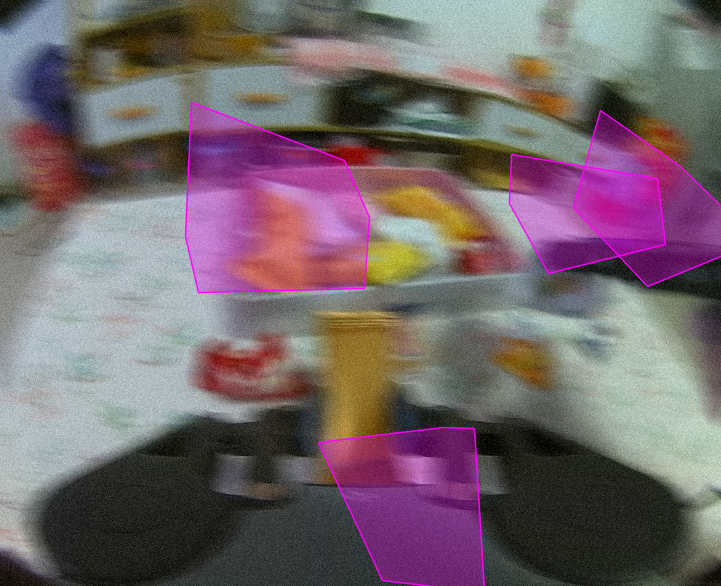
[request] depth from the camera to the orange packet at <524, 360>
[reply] approximately 25.8 centimetres
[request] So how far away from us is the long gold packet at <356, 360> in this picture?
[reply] approximately 16.4 centimetres
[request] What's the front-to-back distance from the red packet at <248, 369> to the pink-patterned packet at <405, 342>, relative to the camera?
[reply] approximately 4.5 centimetres
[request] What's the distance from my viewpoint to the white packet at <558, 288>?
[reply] approximately 16.5 centimetres
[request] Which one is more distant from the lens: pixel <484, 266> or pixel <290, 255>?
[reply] pixel <484, 266>
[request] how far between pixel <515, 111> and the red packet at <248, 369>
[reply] approximately 130.3 centimetres
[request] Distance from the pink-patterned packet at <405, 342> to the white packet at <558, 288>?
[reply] approximately 11.6 centimetres
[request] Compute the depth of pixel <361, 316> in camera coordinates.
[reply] approximately 17.8 centimetres
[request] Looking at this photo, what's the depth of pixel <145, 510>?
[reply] approximately 4.4 centimetres
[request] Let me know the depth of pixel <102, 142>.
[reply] approximately 70.0 centimetres
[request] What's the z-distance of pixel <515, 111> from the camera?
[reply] approximately 100.7 centimetres
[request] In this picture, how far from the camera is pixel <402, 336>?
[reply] approximately 24.6 centimetres
